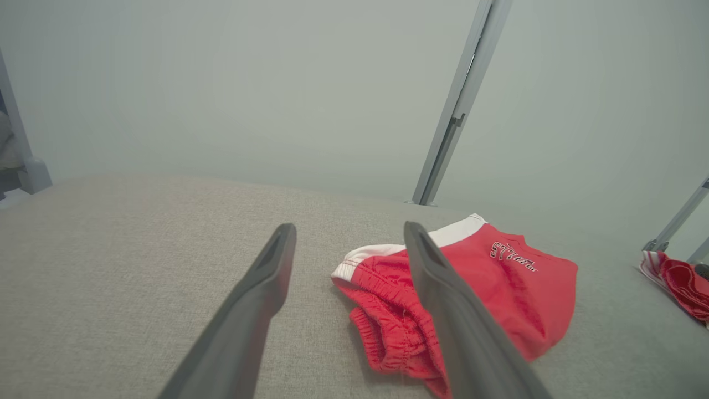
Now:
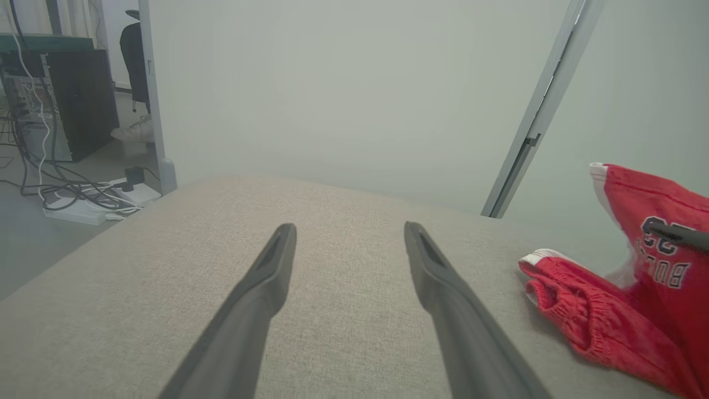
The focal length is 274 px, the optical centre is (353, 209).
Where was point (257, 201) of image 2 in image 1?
[123, 211]
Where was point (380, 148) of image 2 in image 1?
[300, 134]
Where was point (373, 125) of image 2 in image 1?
[290, 107]
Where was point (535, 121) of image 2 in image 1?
[459, 101]
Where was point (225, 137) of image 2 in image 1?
[105, 126]
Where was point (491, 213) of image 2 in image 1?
[421, 198]
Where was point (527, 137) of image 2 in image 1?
[452, 117]
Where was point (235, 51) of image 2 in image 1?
[102, 17]
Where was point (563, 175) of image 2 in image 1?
[487, 156]
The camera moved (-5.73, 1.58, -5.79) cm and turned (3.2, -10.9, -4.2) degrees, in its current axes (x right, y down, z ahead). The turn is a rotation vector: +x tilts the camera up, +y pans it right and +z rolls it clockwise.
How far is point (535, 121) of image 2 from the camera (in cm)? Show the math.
Same point in image 1: (459, 101)
Lens distortion: small
With the camera's turn undone = (459, 101) rotated by (-3.2, 10.9, 4.2) degrees = (530, 119)
Shift in x = 530 - 535 = -5 px, too small to triangulate
Depth by eye ≈ 68.1 cm
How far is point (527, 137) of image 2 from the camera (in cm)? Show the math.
Same point in image 1: (452, 117)
Lens distortion: small
With the camera's turn undone = (452, 117) rotated by (-3.2, 10.9, 4.2) degrees = (520, 136)
Shift in x = 520 - 527 = -7 px, too small to triangulate
Depth by eye ≈ 70.1 cm
